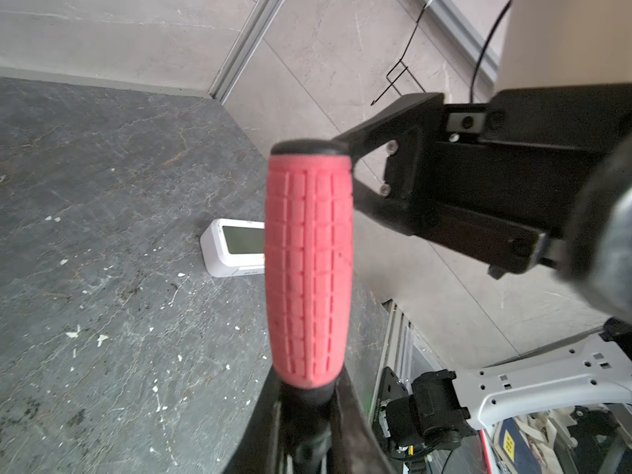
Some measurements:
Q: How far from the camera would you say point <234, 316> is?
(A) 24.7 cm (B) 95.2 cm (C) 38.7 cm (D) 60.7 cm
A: (C)
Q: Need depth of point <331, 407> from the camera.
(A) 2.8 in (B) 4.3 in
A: (A)
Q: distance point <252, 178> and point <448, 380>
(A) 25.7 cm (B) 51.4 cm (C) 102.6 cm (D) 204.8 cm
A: (B)
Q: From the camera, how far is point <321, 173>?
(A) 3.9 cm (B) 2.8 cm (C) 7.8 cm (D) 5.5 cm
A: (D)
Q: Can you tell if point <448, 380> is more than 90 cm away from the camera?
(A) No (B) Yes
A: (A)
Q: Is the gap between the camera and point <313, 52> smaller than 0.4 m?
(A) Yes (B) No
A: (B)
